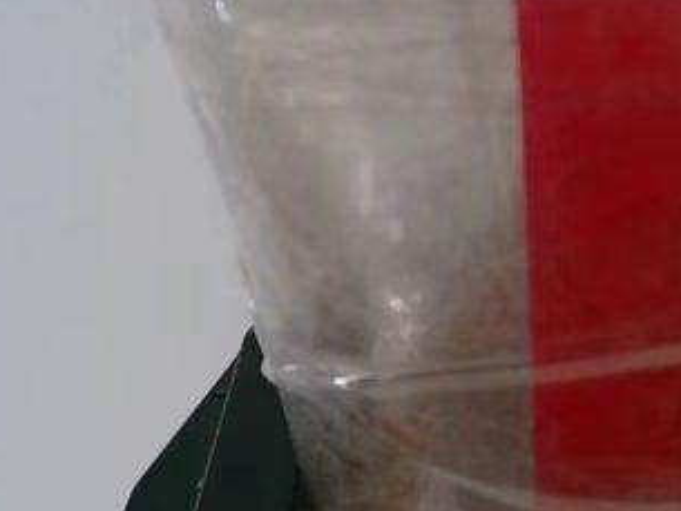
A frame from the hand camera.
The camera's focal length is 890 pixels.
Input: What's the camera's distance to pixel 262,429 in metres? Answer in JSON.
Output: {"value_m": 0.070}
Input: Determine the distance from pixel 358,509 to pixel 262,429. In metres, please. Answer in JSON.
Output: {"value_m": 0.010}
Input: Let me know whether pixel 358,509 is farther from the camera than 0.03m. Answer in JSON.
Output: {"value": true}
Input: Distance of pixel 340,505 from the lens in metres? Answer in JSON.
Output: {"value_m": 0.068}
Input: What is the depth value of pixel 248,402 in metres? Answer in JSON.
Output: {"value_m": 0.073}
